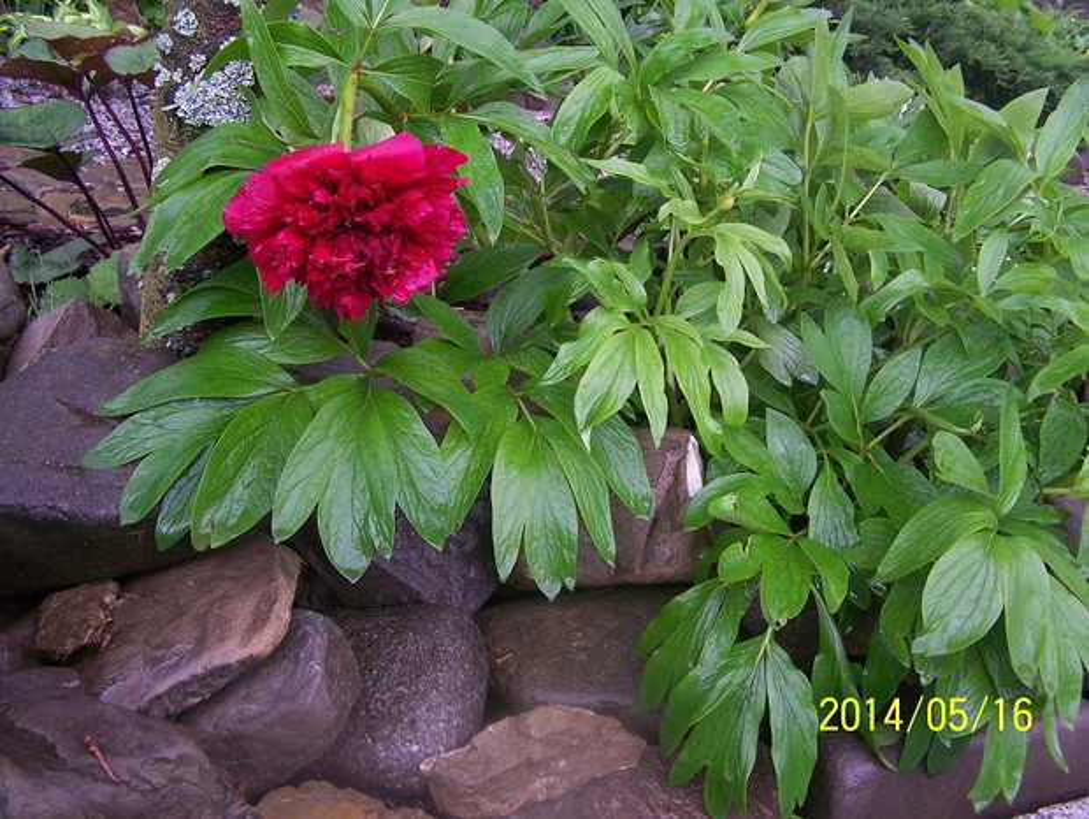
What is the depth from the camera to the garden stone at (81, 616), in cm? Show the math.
Edge pixels: (31, 638), (120, 594)
Physical size parallel to the image plane ≈ 6.9 cm
Size in pixels = √((120 − 31)² + (638 − 594)²) = 99 px
Focal length ≈ 1200 px
Distance from the camera = focal length × physical size ÷ size in pixels = 1200 × 6.9 ÷ 99 = 83.6 cm
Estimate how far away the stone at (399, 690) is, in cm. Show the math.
Edge pixels: (399, 606), (399, 800)
Physical size parallel to the image plane ≈ 15.6 cm
Size in pixels = 800 − 606 = 194 px
Distance from the camera = focal length × physical size ÷ size in pixels = 1200 × 15.6 ÷ 194 = 96.5 cm
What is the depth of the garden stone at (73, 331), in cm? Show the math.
Edge pixels: (5, 371), (135, 333)
Physical size parallel to the image plane ≈ 12.2 cm
Size in pixels = √((135 − 5)² + (371 − 333)²) = 135 px
Distance from the camera = focal length × physical size ÷ size in pixels = 1200 × 12.2 ÷ 135 = 108.4 cm
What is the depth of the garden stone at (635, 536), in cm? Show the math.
Edge pixels: (521, 553), (701, 551)
Physical size parallel to the image plane ≈ 14.6 cm
Size in pixels = √((701 − 521)² + (553 − 551)²) = 180 px
Distance from the camera = focal length × physical size ÷ size in pixels = 1200 × 14.6 ÷ 180 = 97.3 cm
